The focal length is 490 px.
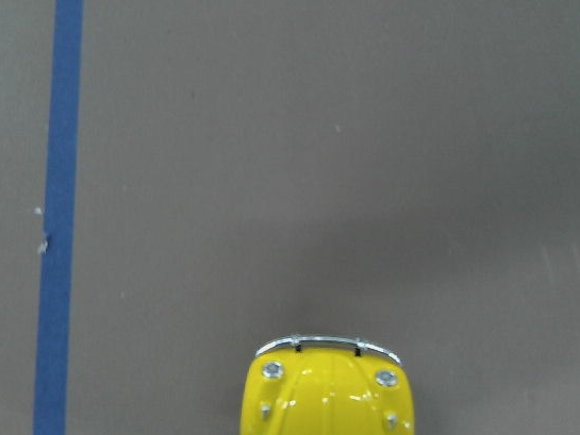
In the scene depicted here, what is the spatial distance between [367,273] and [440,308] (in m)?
0.029

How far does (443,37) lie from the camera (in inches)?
7.96

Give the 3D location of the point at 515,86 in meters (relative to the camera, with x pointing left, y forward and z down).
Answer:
(-0.092, 0.201, -0.053)

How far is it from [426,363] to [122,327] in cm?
10.7

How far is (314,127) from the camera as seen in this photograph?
19.0 centimetres

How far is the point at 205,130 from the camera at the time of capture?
0.186 m

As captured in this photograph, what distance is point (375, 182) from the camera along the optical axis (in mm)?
188

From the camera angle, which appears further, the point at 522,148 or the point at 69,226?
the point at 522,148

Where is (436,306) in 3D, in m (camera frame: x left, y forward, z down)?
(-0.053, 0.181, 0.032)

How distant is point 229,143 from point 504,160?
4.24 inches

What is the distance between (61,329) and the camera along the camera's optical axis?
6.65 inches

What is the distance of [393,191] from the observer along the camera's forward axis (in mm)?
188

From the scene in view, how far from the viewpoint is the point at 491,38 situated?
0.669 ft

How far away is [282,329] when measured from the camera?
17.5 centimetres

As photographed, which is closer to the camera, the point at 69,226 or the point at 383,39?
the point at 69,226

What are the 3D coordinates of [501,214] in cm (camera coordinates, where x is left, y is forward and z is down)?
(-8.1, 19.0, -0.1)

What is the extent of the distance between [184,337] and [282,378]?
5.3 centimetres

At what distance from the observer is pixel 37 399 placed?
6.47 inches

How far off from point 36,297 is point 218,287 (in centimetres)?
6.2

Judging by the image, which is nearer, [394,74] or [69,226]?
[69,226]

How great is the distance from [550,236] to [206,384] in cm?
13.9
